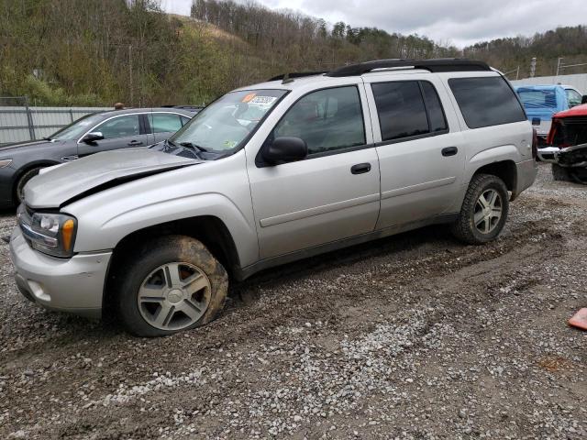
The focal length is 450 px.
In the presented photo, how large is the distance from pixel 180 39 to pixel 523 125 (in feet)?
86.3

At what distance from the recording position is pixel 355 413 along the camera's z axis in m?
2.41

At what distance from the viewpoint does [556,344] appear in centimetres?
302

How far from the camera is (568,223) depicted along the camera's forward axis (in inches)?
226

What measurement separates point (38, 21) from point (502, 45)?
4825 cm

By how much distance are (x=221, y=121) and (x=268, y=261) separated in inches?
50.1

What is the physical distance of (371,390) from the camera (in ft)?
8.51

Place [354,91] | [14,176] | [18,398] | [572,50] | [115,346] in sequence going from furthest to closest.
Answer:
[572,50], [14,176], [354,91], [115,346], [18,398]

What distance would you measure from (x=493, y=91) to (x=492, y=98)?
10cm

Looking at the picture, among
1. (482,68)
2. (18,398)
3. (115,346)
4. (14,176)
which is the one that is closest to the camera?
(18,398)

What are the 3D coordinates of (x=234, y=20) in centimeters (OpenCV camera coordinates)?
(-878, -2962, 6700)

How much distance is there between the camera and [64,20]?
21.0 metres

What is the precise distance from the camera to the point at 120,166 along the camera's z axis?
10.8ft

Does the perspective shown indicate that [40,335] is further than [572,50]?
No

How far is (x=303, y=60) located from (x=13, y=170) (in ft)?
154

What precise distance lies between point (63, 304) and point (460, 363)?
252 cm

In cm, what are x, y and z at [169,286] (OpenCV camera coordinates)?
(-85, 46, 309)

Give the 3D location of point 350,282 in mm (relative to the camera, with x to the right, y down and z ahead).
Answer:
(510, 559, 4012)

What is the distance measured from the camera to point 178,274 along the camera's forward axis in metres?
3.10

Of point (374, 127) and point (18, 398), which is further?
point (374, 127)

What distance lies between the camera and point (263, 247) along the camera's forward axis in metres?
3.45

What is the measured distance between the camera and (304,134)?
3574 mm

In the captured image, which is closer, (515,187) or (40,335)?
(40,335)
